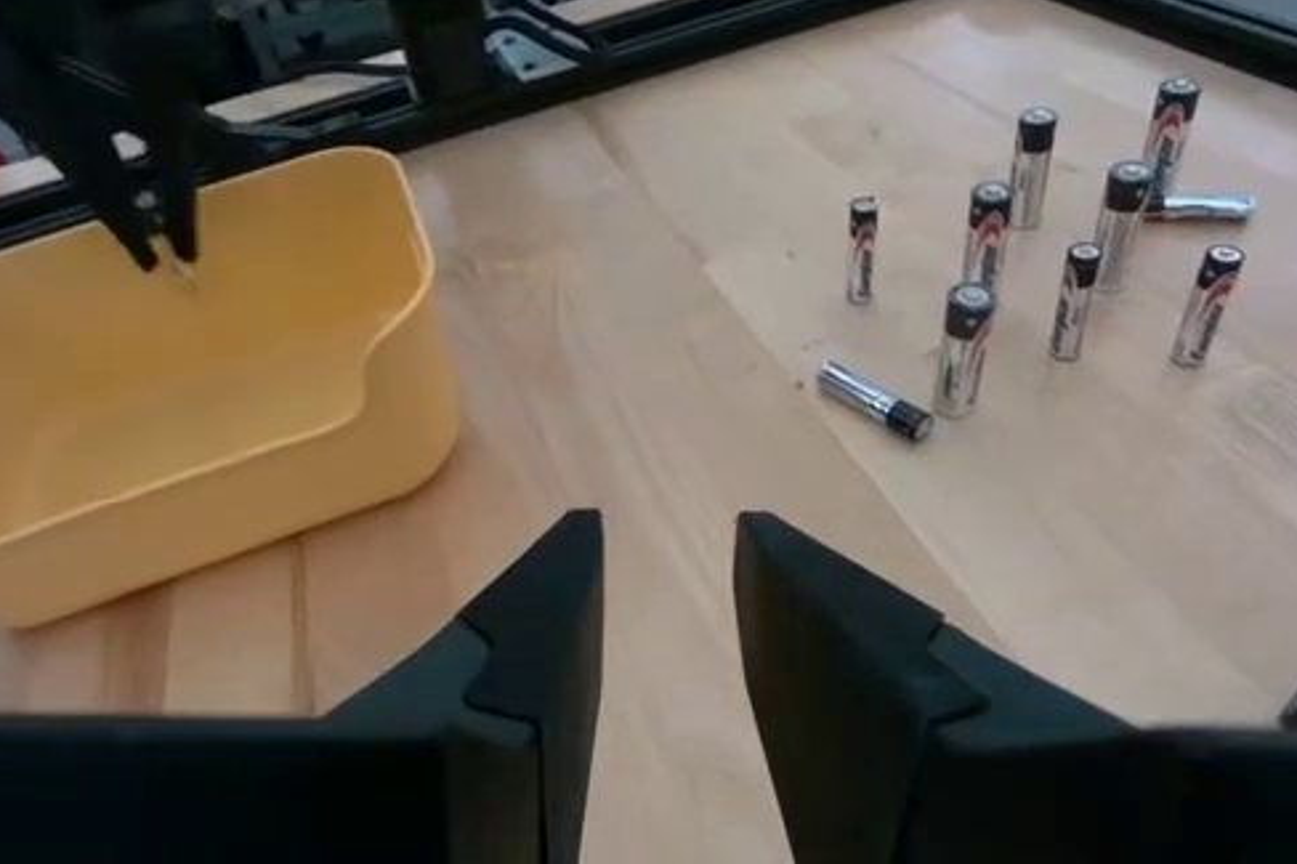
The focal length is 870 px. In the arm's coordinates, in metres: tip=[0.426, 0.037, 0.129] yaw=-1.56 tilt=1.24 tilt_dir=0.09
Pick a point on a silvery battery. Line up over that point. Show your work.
Silvery battery: at (968, 315)
Spot straight below the gripper: below the picture
Gap right in the picture: about 0.086 m
Gap up in the picture: about 0.144 m
Picture right, in the arm's axes = (cos(yaw), sin(yaw)) = (cos(-1.56), sin(-1.56)) = (0.011, -1.000)
Picture up, in the arm's axes = (-sin(yaw), cos(yaw)) = (1.000, 0.011)
Move = gap right * picture right + gap up * picture up = 0.086 * (0.011, -1.000) + 0.144 * (1.000, 0.011) = (0.145, -0.084) m
Goal = tip + move = (0.426, 0.037) + (0.145, -0.084) = (0.571, -0.047) m
Length of the move = sqrt(0.145^2 + (-0.084)^2) = 0.168 m
Lined up before moving (within 0.02 m)? 0.168 >= 0.02, so no
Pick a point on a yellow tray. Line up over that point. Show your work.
Yellow tray: at (89, 424)
Spot straight below the gripper: below the picture
Gap right in the picture: about -0.263 m
Gap up in the picture: about 0.205 m
Picture right, in the arm's axes = (cos(yaw), sin(yaw)) = (cos(-1.56), sin(-1.56)) = (0.011, -1.000)
Picture up, in the arm's axes = (-sin(yaw), cos(yaw)) = (1.000, 0.011)
Move = gap right * picture right + gap up * picture up = -0.263 * (0.011, -1.000) + 0.205 * (1.000, 0.011) = (0.202, 0.265) m
Goal = tip + move = (0.426, 0.037) + (0.202, 0.265) = (0.628, 0.302) m
Length of the move = sqrt(0.202^2 + 0.265^2) = 0.333 m
Lined up before moving (within 0.02 m)? 0.333 >= 0.02, so no
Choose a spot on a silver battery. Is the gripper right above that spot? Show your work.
Silver battery: at (862, 211)
Spot straight below the gripper: below the picture
Gap right in the picture: about 0.071 m
Gap up in the picture: about 0.216 m
Picture right, in the arm's axes = (cos(yaw), sin(yaw)) = (cos(-1.56), sin(-1.56)) = (0.011, -1.000)
Picture up, in the arm's axes = (-sin(yaw), cos(yaw)) = (1.000, 0.011)
Move = gap right * picture right + gap up * picture up = 0.071 * (0.011, -1.000) + 0.216 * (1.000, 0.011) = (0.217, -0.069) m
Goal = tip + move = (0.426, 0.037) + (0.217, -0.069) = (0.643, -0.032) m
Length of the move = sqrt(0.217^2 + (-0.069)^2) = 0.228 m
Lined up (within 0.02 m)? 0.228 >= 0.02, so no
